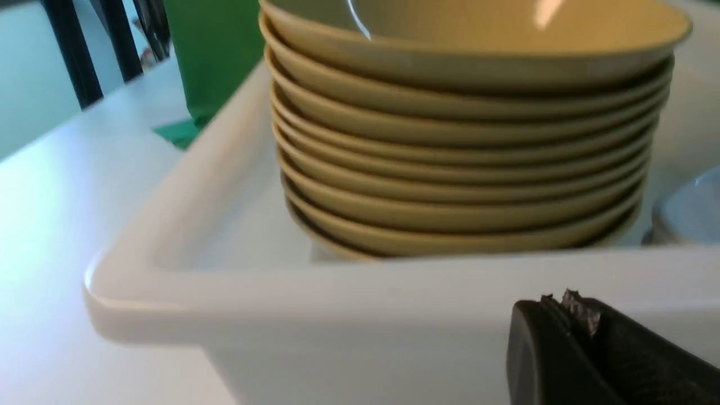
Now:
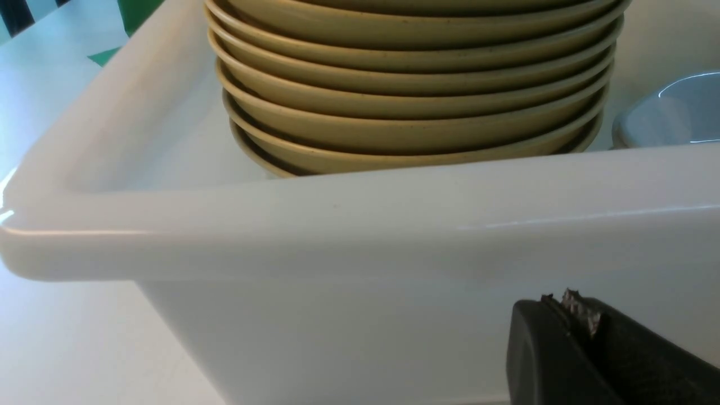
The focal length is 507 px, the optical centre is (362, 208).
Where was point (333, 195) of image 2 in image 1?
[391, 284]
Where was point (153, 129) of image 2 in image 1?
[223, 210]
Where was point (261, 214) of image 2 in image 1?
[327, 299]
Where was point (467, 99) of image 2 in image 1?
[509, 190]
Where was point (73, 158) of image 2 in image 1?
[160, 240]
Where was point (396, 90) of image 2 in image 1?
[443, 181]
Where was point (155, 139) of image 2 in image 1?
[224, 219]
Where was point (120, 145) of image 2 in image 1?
[197, 226]
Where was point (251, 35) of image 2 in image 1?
[313, 130]
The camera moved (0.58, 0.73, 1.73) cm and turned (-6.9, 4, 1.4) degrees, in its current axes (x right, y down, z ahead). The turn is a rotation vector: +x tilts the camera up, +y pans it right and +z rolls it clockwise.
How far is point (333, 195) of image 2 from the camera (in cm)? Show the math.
In image 1: (391, 284)
Lens distortion: small
Without the rotation = (391, 284) rotated by (6.9, -4, -1.4) degrees = (356, 222)
Parallax in y = 222 − 195 = 27 px
Pixels from centre = 222 − 208 = 14 px
Depth = (focal length × move down − pixels from centre × move ahead) ÷ parallax = (507 × 0.73 − 14 × 1.73) ÷ 27 = (370.11 − 24.22) ÷ 27 = 345.89 ÷ 27 = 12.8 cm
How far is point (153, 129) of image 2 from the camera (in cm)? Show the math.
In image 1: (223, 210)
Lens distortion: small
Without the rotation = (223, 210) rotated by (6.9, -4, -1.4) degrees = (182, 152)
Parallax in x = 182 − 153 = 29 px
Pixels from centre = 182 − 362 = -180 px
Depth = (focal length × move right − pixels from centre × move ahead) ÷ parallax = (507 × 0.58 − (-180) × 1.73) ÷ 29 = (294.06 − (-311.4)) ÷ 29 = 605.46 ÷ 29 = 20.9 cm
